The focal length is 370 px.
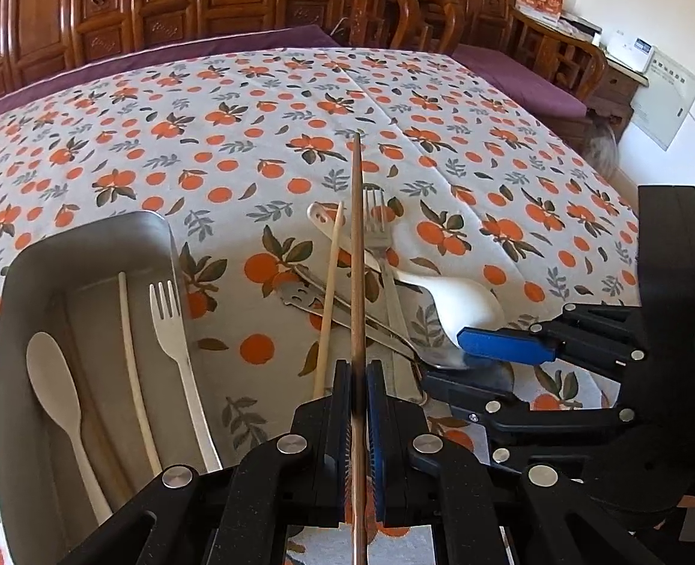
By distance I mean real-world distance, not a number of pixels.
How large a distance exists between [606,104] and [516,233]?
149.8 centimetres

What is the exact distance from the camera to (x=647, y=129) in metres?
1.220

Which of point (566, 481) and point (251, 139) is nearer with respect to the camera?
point (566, 481)

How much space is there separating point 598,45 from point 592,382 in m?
1.861

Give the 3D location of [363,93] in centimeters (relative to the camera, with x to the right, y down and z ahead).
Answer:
(2.0, -26.5, 47.0)

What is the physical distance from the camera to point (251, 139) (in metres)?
0.362

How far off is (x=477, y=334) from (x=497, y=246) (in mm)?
129

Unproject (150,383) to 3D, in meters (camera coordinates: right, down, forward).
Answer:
(-0.117, 0.060, 0.191)

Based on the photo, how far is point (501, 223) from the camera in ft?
1.072

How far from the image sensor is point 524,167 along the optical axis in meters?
0.407

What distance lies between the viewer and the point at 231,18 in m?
0.953

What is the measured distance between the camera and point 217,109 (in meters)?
0.400

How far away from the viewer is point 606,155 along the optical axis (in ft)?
4.567

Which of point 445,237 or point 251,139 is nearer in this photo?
point 445,237

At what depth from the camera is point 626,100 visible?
120.0cm

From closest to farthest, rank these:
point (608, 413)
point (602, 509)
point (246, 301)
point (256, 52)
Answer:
point (602, 509), point (608, 413), point (246, 301), point (256, 52)

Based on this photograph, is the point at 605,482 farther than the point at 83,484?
No

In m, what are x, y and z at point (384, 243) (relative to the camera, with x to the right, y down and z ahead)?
(0.029, -0.030, 0.284)

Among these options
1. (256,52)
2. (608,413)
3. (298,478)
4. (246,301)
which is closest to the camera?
(298,478)

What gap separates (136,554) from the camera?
0.159 ft

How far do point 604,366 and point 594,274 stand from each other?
7.57 inches

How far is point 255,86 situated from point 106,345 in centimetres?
40.2

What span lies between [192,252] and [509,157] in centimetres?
38.2
